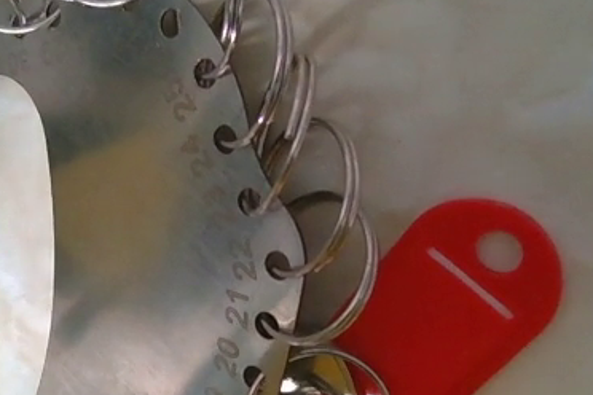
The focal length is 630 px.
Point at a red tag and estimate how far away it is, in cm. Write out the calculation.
Position in the image: (455, 301)
Opposite edges: (375, 368), (538, 223)
Apparent span = √((538 - 375)² + (368 - 223)²) = 218 px
Physical span ≈ 3.2 cm
Depth = focal length × physical span / apparent span = 630 × 3.2 / 218 = 9.2 cm
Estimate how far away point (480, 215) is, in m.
0.08
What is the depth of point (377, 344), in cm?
9.3
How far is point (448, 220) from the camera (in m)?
0.09
